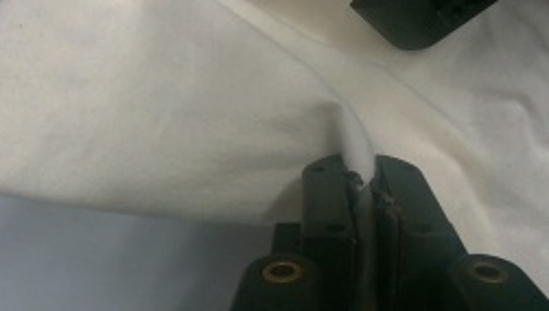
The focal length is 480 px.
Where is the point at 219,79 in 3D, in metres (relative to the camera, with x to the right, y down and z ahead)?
(-0.012, -0.016, 0.106)

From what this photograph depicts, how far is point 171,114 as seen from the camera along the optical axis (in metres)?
0.104

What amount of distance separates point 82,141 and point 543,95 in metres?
0.111

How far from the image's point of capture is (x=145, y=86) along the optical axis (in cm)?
10.8

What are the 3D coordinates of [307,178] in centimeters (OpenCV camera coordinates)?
(0.7, 0.5, 9.2)

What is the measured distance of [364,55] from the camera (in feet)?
0.393

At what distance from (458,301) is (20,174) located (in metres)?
0.087

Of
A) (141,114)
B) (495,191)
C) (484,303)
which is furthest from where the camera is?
(495,191)

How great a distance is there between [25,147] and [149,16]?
0.042 m

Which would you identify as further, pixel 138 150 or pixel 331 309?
pixel 138 150

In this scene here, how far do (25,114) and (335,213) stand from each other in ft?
0.231

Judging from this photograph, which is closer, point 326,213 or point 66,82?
point 326,213

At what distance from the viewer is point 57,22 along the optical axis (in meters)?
0.119

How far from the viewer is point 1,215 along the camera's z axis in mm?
196

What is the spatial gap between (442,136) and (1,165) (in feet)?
0.329

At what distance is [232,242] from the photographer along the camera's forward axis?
0.182 meters

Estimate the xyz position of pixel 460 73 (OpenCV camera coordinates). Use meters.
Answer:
(0.046, -0.020, 0.116)

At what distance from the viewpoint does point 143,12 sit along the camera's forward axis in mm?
120

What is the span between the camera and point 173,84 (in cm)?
10.7

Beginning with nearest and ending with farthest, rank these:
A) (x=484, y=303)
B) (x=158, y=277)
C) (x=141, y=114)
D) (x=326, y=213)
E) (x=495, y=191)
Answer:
(x=484, y=303) < (x=326, y=213) < (x=141, y=114) < (x=495, y=191) < (x=158, y=277)

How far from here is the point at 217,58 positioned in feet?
0.356

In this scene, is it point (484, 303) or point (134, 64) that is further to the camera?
point (134, 64)
